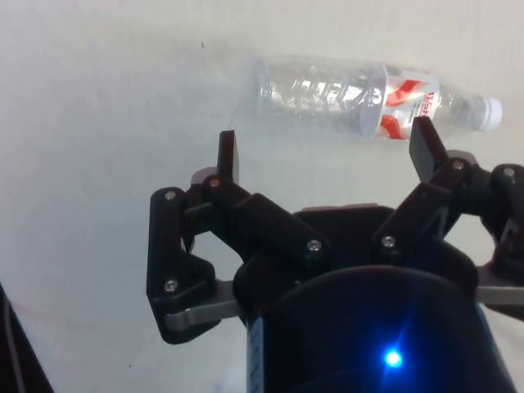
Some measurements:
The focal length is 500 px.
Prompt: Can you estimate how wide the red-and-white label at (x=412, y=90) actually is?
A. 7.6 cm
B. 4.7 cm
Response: B

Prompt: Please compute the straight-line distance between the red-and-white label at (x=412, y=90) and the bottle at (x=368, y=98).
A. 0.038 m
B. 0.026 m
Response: A

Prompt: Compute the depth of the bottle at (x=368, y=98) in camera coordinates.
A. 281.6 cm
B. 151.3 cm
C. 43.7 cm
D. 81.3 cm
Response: C

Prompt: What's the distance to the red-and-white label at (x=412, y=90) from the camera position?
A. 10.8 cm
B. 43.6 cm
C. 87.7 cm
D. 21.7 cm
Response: B

